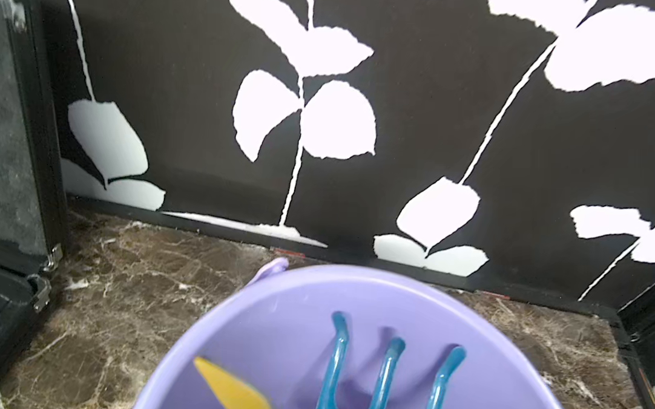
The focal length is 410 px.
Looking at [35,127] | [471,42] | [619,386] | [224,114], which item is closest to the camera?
[35,127]

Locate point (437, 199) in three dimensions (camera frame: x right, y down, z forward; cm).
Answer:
(11.8, -0.2, 44.8)

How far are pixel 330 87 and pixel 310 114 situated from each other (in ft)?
0.104

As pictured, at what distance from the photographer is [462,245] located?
0.489m

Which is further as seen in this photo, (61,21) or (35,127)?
(61,21)

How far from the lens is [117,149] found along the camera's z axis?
0.434m

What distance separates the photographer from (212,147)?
0.427 meters

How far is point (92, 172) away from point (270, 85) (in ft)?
0.772

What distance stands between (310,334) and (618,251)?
417 mm

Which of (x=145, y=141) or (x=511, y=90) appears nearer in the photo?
(x=511, y=90)

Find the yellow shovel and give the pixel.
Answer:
(240, 406)

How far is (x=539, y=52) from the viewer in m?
0.346

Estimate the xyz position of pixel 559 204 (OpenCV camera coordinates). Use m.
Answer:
(0.243, 0.003, 0.441)

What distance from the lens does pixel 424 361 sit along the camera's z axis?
0.243 m

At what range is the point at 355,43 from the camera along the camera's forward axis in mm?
351

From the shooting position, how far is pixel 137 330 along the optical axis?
1.172ft

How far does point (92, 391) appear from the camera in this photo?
0.314m

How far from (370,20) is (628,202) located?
321 mm
